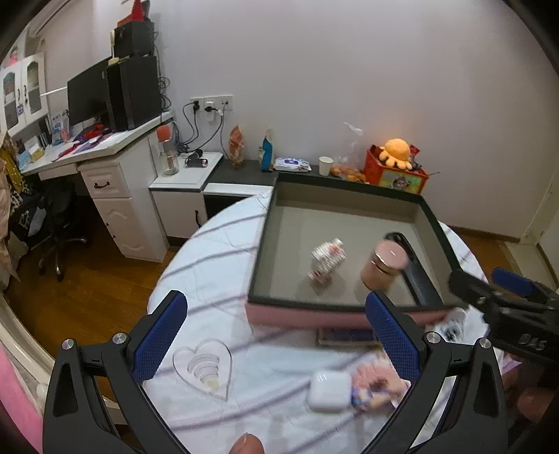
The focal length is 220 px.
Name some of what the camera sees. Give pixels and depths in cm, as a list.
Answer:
- white earbud case (327, 392): 15.3 cm
- striped bedspread (209, 251): 29.3 cm

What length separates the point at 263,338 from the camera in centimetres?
20.9

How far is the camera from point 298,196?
370mm

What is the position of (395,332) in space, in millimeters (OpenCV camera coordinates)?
(50, 42, 72)

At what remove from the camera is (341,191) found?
35.7cm

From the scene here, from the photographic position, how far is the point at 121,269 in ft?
3.493

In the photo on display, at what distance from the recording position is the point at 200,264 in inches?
10.85

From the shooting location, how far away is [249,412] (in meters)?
0.147

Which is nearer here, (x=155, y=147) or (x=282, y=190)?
(x=282, y=190)

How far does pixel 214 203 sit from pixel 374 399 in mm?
978

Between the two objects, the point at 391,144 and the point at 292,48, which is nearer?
the point at 292,48

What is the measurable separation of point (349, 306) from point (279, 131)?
3.571 ft

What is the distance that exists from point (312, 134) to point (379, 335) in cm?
115.4

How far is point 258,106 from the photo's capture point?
39.38 inches

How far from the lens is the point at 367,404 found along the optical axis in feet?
0.455

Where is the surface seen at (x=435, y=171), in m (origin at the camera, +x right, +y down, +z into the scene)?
(1.061, -0.385, 1.097)

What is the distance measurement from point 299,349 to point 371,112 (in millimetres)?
1167
